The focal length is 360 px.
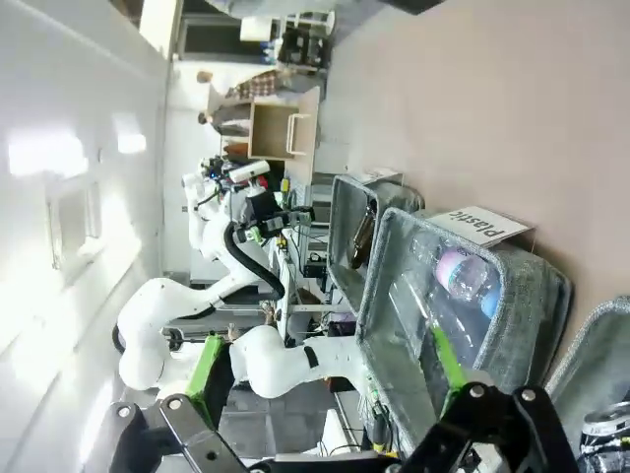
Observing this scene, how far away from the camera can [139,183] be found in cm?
401.3

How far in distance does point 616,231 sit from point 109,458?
34.9 cm

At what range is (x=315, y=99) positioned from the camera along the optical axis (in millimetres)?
2071

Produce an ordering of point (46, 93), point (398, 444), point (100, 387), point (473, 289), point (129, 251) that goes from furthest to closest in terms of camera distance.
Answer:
point (129, 251) → point (100, 387) → point (46, 93) → point (398, 444) → point (473, 289)

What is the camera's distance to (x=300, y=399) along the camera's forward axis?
4.205 meters

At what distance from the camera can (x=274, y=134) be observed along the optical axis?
95.94 inches

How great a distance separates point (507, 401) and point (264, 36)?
209.70 inches

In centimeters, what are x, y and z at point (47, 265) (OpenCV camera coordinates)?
(-186.4, 15.9, 200.3)

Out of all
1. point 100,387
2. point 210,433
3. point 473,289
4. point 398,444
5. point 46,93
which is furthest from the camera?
point 100,387

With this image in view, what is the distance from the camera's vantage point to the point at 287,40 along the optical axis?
4404mm

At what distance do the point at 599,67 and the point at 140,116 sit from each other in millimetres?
4566

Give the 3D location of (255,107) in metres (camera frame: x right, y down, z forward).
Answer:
(-0.430, -0.961, 2.412)

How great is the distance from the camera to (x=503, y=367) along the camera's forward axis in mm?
267

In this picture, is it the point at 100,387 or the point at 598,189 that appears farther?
the point at 100,387

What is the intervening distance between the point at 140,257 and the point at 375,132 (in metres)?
4.097

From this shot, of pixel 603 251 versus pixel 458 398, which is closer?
pixel 458 398

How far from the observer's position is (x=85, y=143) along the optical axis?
2.503 m

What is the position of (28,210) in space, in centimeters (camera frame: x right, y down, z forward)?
(-181.1, -20.3, 173.7)

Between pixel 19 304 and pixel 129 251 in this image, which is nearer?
pixel 19 304

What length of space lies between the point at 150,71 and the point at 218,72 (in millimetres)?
1092

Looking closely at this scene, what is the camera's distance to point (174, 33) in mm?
4459

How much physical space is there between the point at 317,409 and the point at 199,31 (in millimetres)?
5711

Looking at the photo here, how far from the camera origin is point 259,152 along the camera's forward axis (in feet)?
8.038
